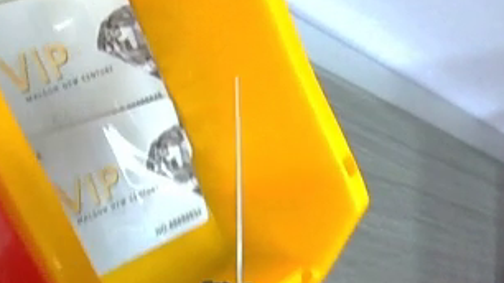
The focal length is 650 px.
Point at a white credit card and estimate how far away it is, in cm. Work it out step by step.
Position in the image: (119, 168)
Endpoints: (99, 118), (162, 243)
Apparent size = sqrt((162 - 99)^2 + (243 - 118)^2) = 140 px
True size ≈ 5.3 cm
Distance = focal length * true size / apparent size = 650 * 5.3 / 140 = 24.6 cm
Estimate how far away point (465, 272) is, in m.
0.428
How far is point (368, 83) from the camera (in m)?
0.378
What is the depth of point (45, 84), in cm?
22.7
